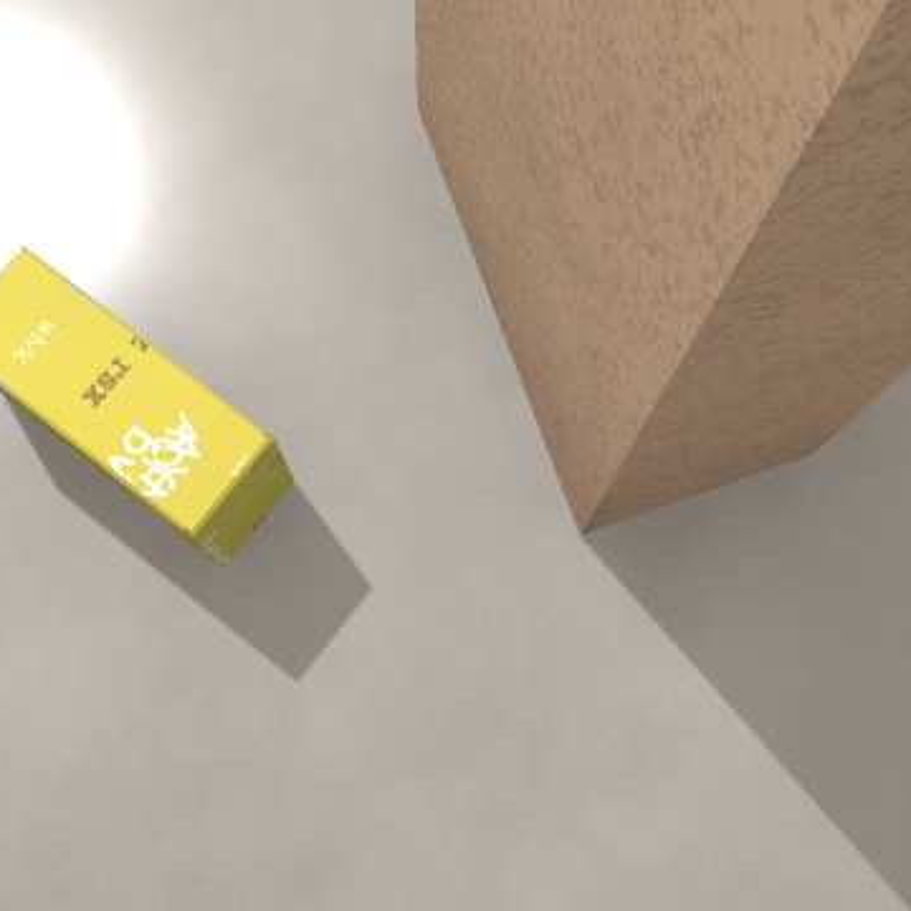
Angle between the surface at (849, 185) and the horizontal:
90 degrees
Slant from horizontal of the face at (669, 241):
90 degrees
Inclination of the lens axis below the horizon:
76 degrees
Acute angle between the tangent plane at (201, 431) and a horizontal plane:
0 degrees
